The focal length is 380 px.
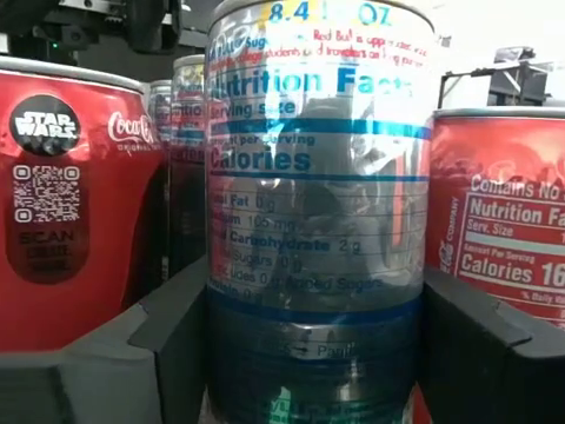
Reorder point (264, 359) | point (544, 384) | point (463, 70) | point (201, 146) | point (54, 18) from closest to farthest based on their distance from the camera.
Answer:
1. point (544, 384)
2. point (264, 359)
3. point (201, 146)
4. point (54, 18)
5. point (463, 70)

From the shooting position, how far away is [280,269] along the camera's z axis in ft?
0.23

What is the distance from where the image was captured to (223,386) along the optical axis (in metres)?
0.08

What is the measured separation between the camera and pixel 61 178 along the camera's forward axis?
83 mm

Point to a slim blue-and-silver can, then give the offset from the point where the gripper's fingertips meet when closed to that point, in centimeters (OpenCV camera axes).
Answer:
[314,177], offset (-0.3, -2.4, -4.1)

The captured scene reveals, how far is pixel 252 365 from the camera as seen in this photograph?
75mm

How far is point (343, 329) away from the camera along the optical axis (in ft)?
0.23

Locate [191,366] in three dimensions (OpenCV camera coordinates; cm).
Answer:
(-1.8, 3.1, 7.7)

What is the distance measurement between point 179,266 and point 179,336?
63 mm

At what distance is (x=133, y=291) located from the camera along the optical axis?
4.04 inches

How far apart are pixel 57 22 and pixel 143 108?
10.61 inches

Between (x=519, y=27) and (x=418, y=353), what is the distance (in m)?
5.58

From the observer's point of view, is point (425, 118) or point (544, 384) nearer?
point (544, 384)

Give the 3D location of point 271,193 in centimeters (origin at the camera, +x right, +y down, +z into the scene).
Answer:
(-0.2, -0.3, 7.1)

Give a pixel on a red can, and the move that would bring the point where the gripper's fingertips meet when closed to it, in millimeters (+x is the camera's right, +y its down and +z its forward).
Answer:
[534,224], offset (53, -14, -15)

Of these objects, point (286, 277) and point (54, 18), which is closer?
point (286, 277)

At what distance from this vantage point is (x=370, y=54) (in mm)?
68

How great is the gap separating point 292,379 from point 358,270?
24 millimetres

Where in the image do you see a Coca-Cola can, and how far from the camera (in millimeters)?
[27, 201], 80 millimeters

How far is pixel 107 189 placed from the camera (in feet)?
0.29
